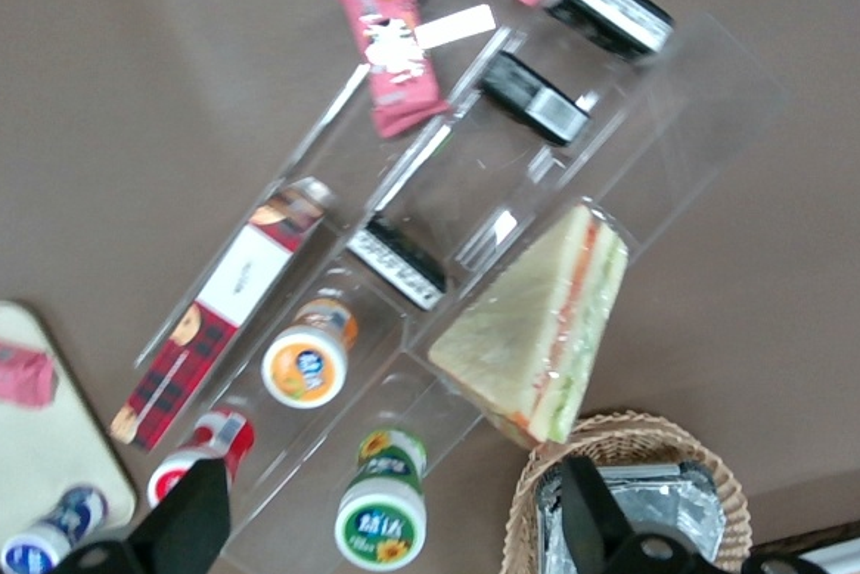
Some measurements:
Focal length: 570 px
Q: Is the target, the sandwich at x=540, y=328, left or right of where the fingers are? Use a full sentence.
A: In the photo, the sandwich at x=540, y=328 is found to the right of the gripper.
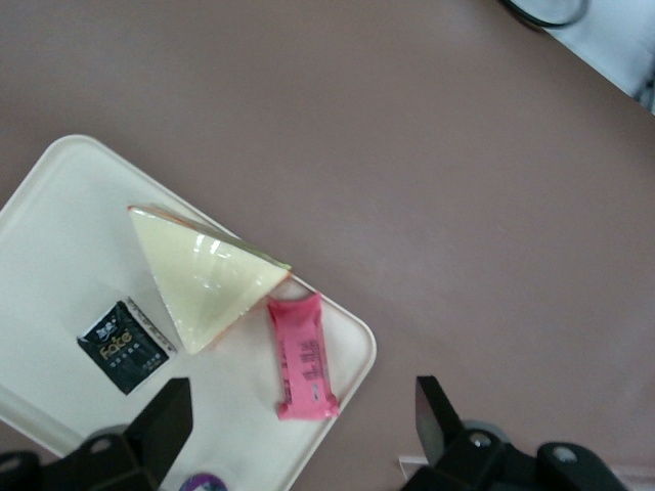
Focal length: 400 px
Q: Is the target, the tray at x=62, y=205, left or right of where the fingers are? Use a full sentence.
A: In the photo, the tray at x=62, y=205 is found to the left of the gripper.
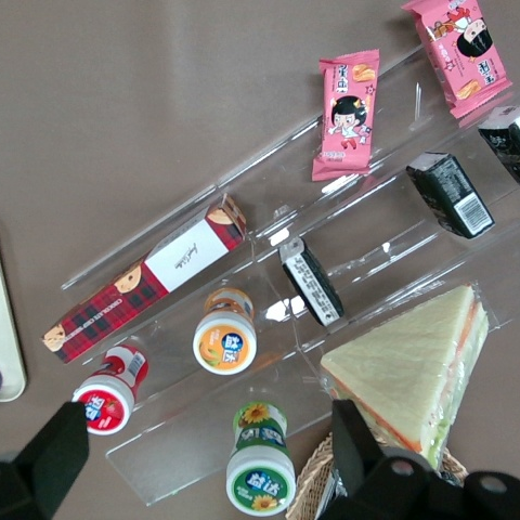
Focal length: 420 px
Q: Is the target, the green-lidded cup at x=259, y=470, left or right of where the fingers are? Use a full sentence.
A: In the photo, the green-lidded cup at x=259, y=470 is found to the right of the gripper.
